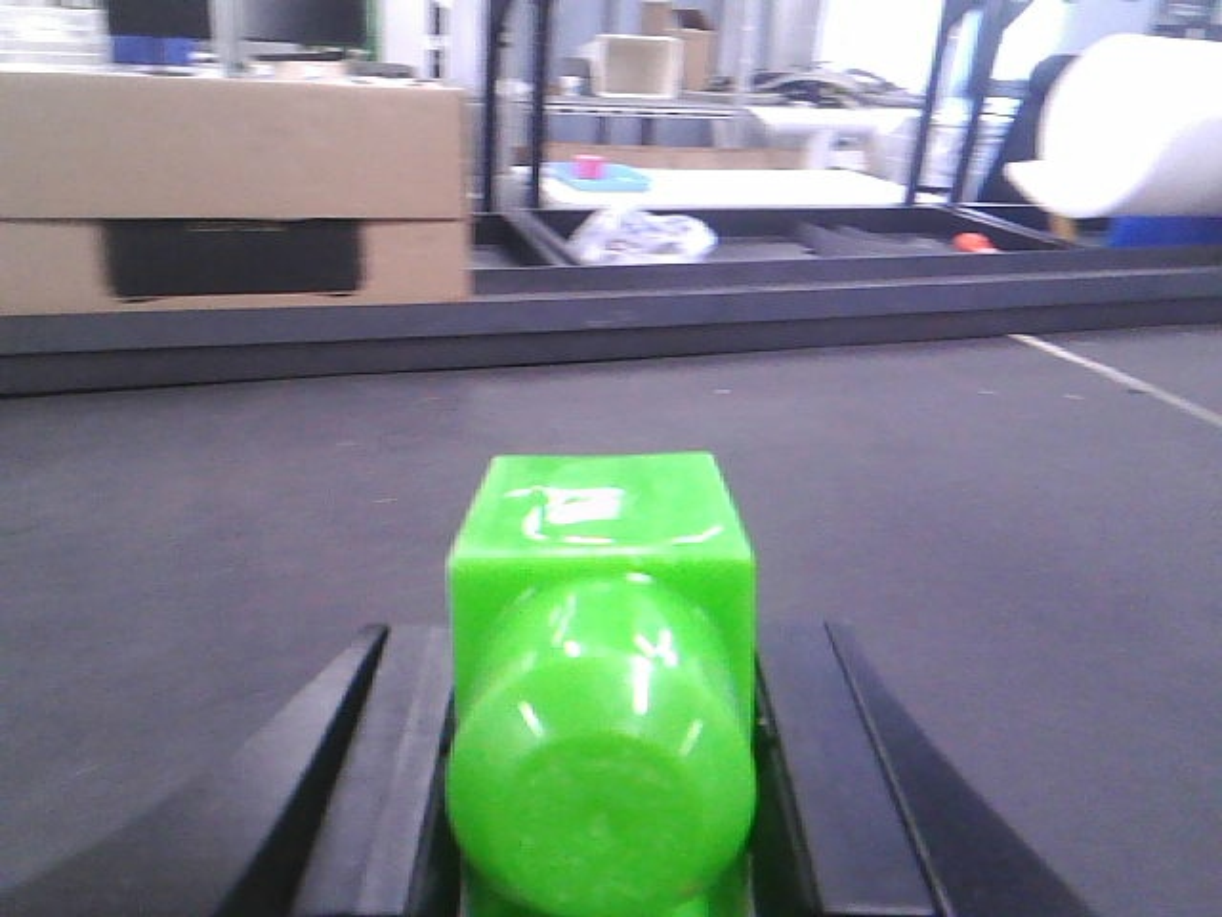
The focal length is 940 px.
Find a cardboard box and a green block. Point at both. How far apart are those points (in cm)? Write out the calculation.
Cardboard box: pixel (159, 191), depth ≈ 87.4 cm
Green block: pixel (600, 788), depth ≈ 8.4 cm
Difference in the image plane ≈ 46.4 cm
Depth difference = 87.4 − 8.4 = 79.0 cm
Straight-line distance = √(difference in the image plane² + depth difference²) = √(46.4² + 79.0²) = 91.6 cm
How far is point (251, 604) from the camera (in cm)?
60.5
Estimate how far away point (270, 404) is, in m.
0.90
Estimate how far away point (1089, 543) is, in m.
0.74
